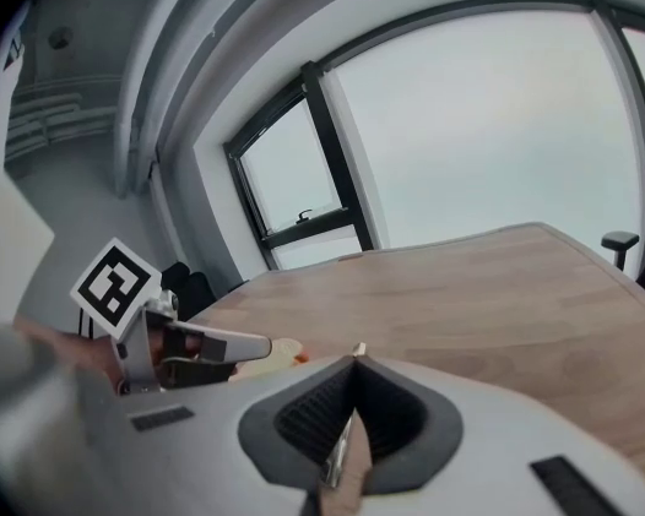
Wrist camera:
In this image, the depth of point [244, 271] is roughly 1.39 meters.
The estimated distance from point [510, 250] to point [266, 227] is 1.52 meters.
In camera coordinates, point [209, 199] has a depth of 1.26 meters.
